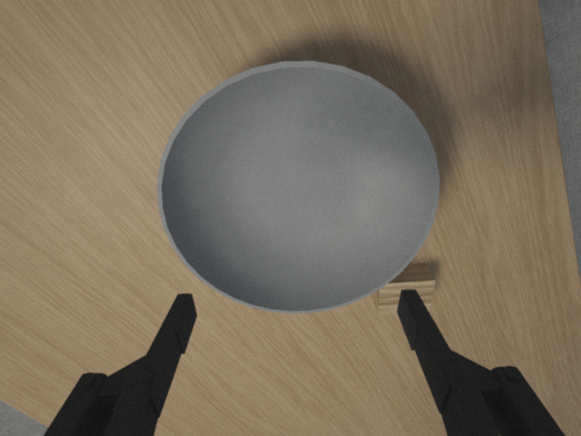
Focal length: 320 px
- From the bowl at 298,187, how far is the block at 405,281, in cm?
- Looks like 12.5 cm.
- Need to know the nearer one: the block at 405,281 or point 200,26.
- The nearer one is point 200,26.
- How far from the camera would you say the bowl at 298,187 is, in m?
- 0.254 m or so.
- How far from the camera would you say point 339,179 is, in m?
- Depth: 0.251 m.
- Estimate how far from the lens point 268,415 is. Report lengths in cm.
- I'd estimate 42.1 cm.
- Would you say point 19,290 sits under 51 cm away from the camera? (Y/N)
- Y
